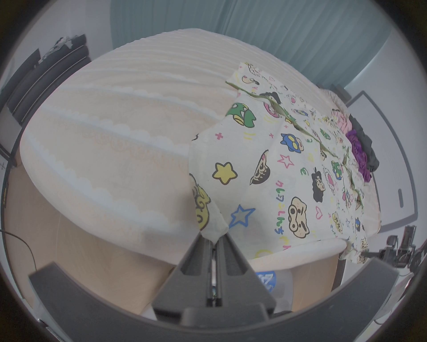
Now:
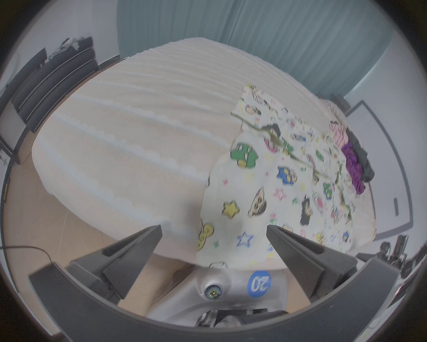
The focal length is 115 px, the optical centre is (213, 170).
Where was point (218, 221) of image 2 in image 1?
[207, 187]
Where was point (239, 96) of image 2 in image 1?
[234, 70]
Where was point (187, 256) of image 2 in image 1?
[164, 235]
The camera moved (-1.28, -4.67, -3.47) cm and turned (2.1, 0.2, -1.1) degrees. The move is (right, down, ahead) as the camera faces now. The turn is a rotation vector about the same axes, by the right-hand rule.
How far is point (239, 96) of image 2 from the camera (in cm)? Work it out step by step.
In image 1: (234, 70)
Lens distortion: too large to triangulate
Depth by eye ≈ 28.9 cm
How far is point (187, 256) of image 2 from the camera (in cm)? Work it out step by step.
In image 1: (164, 235)
Lens distortion: too large to triangulate
Depth by eye ≈ 12.2 cm
